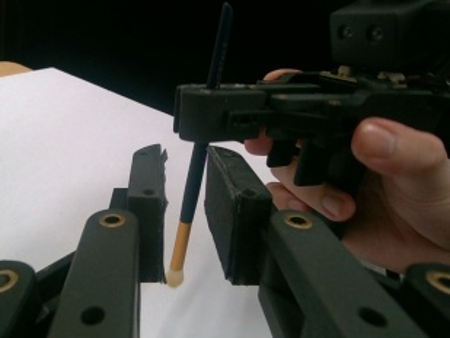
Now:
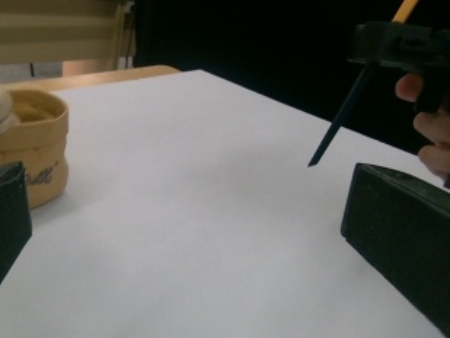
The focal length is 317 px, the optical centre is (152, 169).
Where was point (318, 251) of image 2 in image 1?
[180, 320]
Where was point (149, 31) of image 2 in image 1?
[3, 16]
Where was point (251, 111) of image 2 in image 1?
[109, 119]
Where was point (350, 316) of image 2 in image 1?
out of view
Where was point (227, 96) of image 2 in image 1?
[82, 101]
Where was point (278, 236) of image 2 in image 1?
hidden
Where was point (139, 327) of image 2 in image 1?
out of view
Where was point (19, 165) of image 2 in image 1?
on the gripper
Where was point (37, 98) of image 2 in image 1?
out of view
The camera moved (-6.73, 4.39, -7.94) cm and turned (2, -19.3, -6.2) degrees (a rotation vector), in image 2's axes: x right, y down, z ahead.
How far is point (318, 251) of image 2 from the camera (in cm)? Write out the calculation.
Match in image 1: (180, 320)
Lens distortion: small
Corrected for the turn = (180, 320) rotated by (-2, 19.3, 6.2) degrees = (277, 356)
Disparity in y = 356 - 251 = 105 px
Pixels from centre = 356 - 169 = 187 px
Depth = (focal length * move down - pixels from centre * move ahead) / disparity = (317 * 4.39 - 187 * (-7.94)) / 105 = (1391.63 - (-1484.78)) / 105 = 2876.41 / 105 = 27.4 cm
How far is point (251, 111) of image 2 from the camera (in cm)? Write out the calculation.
Match in image 1: (109, 119)
Lens distortion: small
Corrected for the turn = (109, 119) rotated by (-2, 19.3, 6.2) degrees = (222, 131)
Disparity in x = 222 - 251 = -29 px
Pixels from centre = 222 - 152 = 70 px
Depth = (focal length * move right - pixels from centre * move ahead) / disparity = (317 * (-6.73) - 70 * (-7.94)) / (-29) = (-2133.41 - (-555.8)) / (-29) = -1577.61 / (-29) = 54.4 cm
